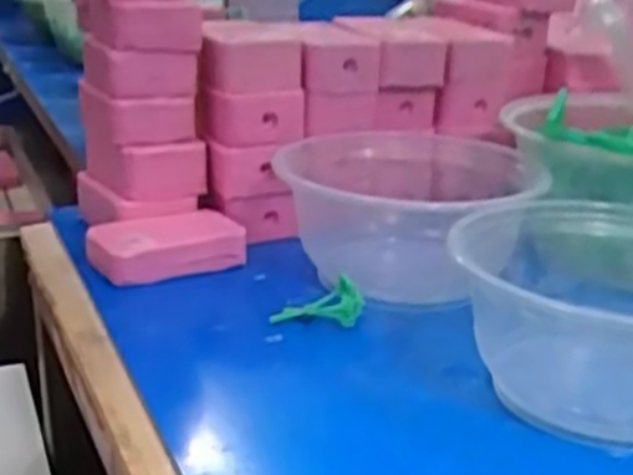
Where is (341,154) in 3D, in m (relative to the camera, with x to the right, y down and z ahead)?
(0.014, -0.046, 0.531)

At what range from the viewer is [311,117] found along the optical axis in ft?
1.695

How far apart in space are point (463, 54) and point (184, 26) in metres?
0.161

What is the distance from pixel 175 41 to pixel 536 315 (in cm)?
26.0

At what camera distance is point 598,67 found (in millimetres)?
604

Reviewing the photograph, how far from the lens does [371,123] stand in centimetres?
53.9

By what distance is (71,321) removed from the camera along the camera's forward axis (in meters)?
0.427

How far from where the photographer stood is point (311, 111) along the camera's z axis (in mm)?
517

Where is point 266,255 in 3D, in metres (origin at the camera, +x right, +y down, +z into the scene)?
(-0.027, 0.010, 0.519)

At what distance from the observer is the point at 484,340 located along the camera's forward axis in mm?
390

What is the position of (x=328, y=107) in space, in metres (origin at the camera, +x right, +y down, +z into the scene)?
(0.007, -0.071, 0.518)

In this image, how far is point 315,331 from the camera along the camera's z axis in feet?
1.396

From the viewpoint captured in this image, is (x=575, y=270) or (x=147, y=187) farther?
(x=147, y=187)

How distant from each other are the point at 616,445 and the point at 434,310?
123 millimetres

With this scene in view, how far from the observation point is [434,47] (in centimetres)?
53.8

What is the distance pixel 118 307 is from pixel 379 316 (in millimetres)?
121

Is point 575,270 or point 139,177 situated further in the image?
point 139,177

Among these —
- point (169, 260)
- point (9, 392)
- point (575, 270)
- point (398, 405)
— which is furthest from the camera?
point (9, 392)

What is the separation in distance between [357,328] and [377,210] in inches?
3.73

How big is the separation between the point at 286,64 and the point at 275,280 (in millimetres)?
114

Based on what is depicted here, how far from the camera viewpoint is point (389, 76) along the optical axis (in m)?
0.532

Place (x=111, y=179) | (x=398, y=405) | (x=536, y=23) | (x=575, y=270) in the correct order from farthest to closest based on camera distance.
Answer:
(x=536, y=23) → (x=111, y=179) → (x=575, y=270) → (x=398, y=405)

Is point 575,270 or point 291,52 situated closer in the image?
point 575,270
